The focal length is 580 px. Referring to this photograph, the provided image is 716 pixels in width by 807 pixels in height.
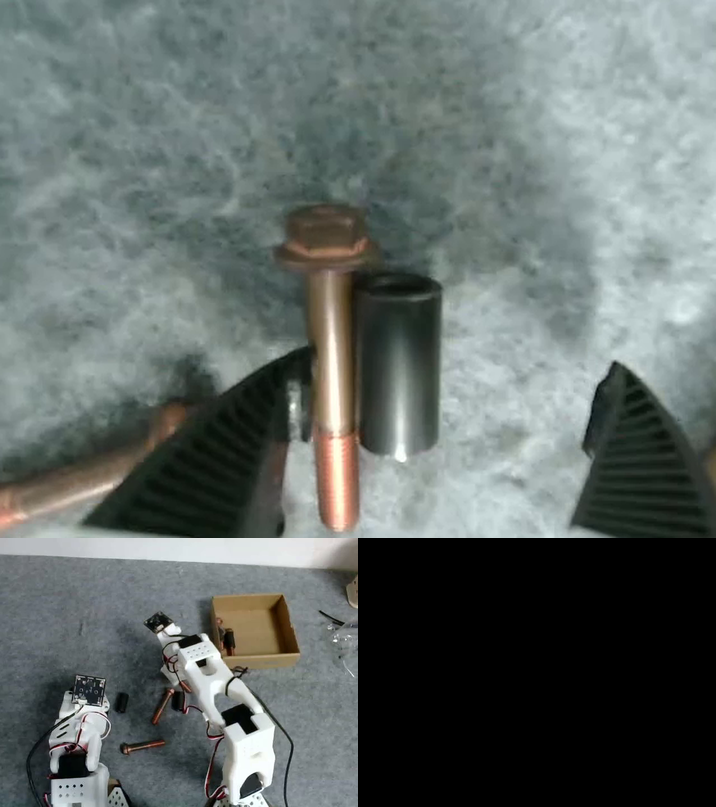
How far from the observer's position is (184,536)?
79 mm

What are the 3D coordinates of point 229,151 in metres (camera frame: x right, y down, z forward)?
(-0.026, -0.024, 0.117)

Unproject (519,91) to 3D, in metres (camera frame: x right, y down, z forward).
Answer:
(0.033, -0.036, 0.117)

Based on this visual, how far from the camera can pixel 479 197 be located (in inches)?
4.80

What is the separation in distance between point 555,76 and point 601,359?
64 mm

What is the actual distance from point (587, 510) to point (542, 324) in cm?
5.1

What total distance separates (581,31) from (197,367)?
0.11 m

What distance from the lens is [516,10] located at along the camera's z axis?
0.371 feet

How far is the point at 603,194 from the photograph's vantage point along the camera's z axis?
0.12m

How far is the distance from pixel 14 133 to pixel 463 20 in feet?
0.30

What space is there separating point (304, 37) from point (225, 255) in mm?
47

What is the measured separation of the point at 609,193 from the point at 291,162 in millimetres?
68

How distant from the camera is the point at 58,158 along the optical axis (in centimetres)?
11.6

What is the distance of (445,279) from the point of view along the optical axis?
0.13 m

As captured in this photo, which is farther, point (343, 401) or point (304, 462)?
point (304, 462)

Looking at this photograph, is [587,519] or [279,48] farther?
[279,48]

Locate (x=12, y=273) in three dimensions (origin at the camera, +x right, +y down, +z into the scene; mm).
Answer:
(-72, 1, 122)

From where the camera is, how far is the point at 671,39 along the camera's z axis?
116mm

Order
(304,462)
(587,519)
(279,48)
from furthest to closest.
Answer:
(304,462) > (279,48) > (587,519)

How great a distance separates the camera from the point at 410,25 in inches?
4.44

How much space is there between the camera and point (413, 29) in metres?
0.11

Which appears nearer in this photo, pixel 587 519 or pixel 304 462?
pixel 587 519

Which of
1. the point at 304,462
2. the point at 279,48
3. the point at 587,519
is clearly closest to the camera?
the point at 587,519
